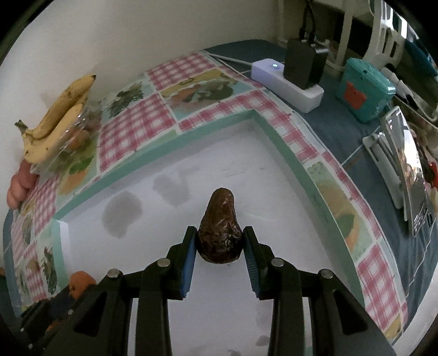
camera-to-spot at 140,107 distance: 23.9 centimeters
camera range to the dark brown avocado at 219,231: 10.6 centimeters
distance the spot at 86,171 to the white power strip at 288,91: 31.6 centimeters
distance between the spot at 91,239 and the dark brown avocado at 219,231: 16.8 centimeters
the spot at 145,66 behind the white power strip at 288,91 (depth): 9.9 centimeters
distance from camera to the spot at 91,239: 15.6 centimeters
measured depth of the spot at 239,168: 16.7 centimeters
